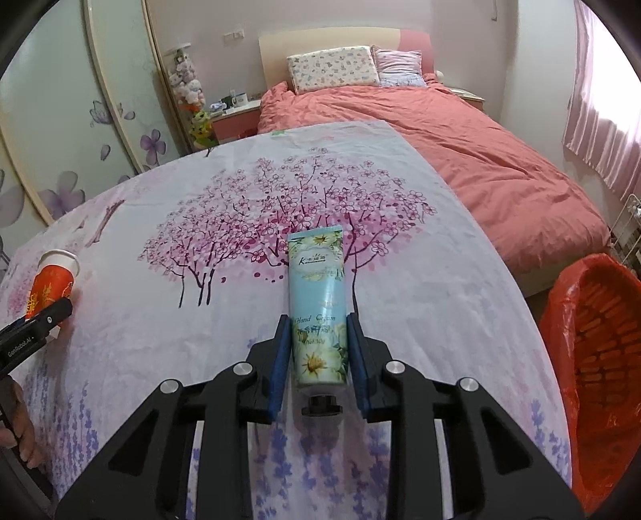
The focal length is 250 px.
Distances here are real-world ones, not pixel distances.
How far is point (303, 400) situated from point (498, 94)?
3148 mm

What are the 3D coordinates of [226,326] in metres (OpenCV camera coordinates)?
(-0.055, 0.039, 0.136)

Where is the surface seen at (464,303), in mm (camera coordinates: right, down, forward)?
(85, 25, 127)

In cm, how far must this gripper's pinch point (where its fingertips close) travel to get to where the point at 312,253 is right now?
4.2

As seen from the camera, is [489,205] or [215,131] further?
[215,131]

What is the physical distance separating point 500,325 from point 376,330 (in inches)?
3.01

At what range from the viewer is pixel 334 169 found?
23.4cm

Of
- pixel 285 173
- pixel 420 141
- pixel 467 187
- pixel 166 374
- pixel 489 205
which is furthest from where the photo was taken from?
pixel 420 141

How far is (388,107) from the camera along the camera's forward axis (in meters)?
1.147

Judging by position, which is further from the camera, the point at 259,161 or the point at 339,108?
the point at 339,108

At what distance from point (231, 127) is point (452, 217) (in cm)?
186.7

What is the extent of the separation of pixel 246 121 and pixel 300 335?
1861mm

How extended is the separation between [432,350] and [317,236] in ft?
0.301

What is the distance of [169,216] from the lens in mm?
220

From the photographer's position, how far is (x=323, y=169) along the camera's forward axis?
0.236 meters

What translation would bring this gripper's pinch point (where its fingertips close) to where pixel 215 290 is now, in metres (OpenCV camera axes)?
(-0.071, -0.017, 0.025)

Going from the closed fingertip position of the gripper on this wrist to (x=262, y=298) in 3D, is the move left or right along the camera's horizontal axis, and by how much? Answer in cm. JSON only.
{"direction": "left", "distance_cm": 3.6}

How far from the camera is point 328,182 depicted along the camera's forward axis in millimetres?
219

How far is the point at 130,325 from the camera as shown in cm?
14.0

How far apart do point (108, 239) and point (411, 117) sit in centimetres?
126.6

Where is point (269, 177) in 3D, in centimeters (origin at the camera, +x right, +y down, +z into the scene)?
(-5.2, -8.6, 23.8)

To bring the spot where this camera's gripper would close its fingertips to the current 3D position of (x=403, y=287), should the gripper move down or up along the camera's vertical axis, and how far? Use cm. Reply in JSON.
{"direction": "up", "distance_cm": 2.1}

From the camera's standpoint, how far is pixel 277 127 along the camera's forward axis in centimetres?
104.2

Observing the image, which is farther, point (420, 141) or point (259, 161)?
point (420, 141)

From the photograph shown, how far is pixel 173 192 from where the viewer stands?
25.2 cm

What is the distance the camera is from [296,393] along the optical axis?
0.354ft

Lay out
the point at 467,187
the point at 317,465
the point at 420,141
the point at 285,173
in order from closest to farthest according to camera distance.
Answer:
the point at 317,465
the point at 285,173
the point at 467,187
the point at 420,141
